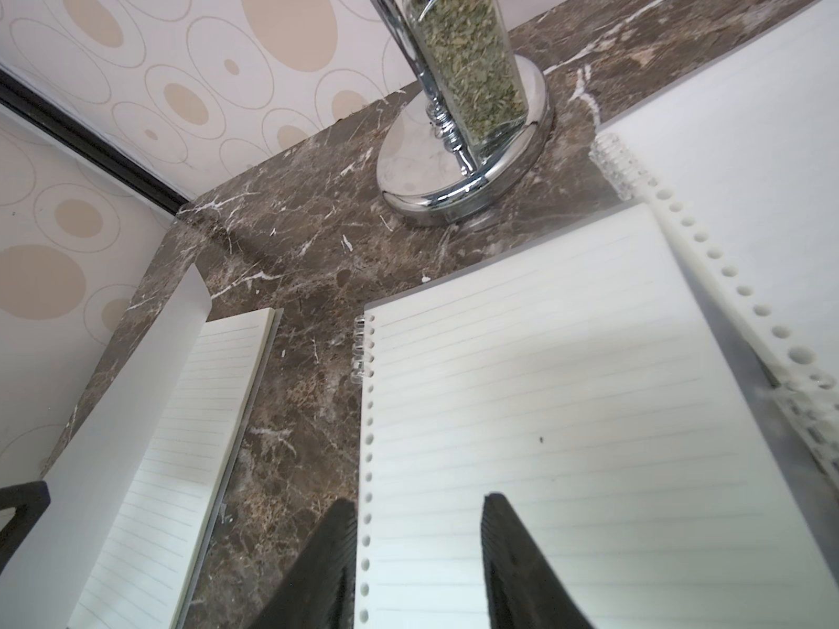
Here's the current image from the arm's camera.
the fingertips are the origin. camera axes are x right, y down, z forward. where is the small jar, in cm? (2.2, -18.6, 8.7)
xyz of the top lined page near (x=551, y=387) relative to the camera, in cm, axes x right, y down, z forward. (6.4, 3.3, 16.7)
